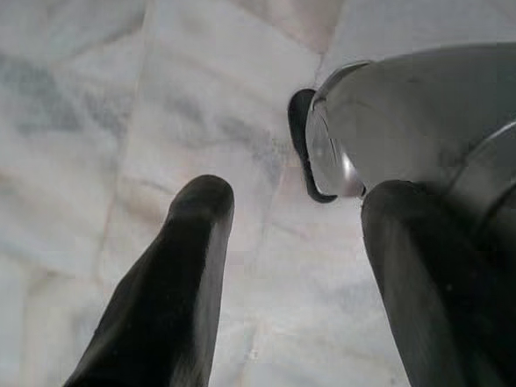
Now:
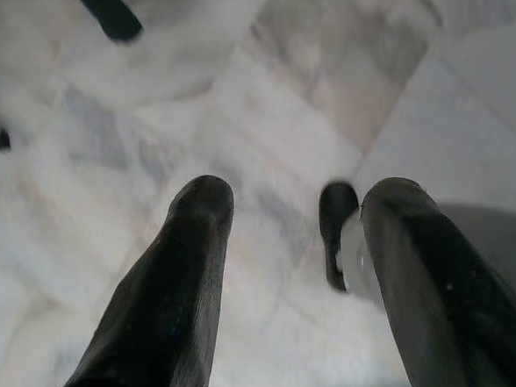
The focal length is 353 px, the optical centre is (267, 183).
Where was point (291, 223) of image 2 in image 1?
[262, 146]
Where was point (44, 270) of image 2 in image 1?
[32, 246]
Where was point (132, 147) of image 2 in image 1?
[79, 104]
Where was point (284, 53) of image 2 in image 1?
out of view
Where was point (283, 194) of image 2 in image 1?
[246, 118]
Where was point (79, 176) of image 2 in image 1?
[35, 146]
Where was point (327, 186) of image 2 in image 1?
[292, 98]
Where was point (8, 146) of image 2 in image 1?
out of view
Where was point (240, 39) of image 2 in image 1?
out of view
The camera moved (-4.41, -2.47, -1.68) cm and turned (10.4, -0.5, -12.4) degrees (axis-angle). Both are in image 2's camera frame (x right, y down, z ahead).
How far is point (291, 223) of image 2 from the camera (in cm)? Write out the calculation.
Same point in image 1: (262, 146)
Lens distortion: small
Corrected for the turn = (262, 146) rotated by (-10.4, 0.5, 12.4) degrees = (266, 210)
Parallax in x = 266 - 291 = -25 px
Pixels from centre = 266 - 267 = -1 px
Depth = (focal length * move right - pixels from centre * move ahead) / parallax = (353 * (-4.41) - (-1) * (-1.68)) / (-25) = (-1556.73 - 1.68) / (-25) = -1558.41 / (-25) = 62.3 cm
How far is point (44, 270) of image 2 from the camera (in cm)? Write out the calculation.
Same point in image 1: (32, 246)
Lens distortion: small
Corrected for the turn = (32, 246) rotated by (-10.4, 0.5, 12.4) degrees = (13, 259)
Parallax in x = 13 - 44 = -31 px
Pixels from centre = 13 - 267 = -254 px
Depth = (focal length * move right - pixels from centre * move ahead) / parallax = (353 * (-4.41) - (-254) * (-1.68)) / (-31) = (-1556.73 - 426.72) / (-31) = -1983.45 / (-31) = 64.0 cm
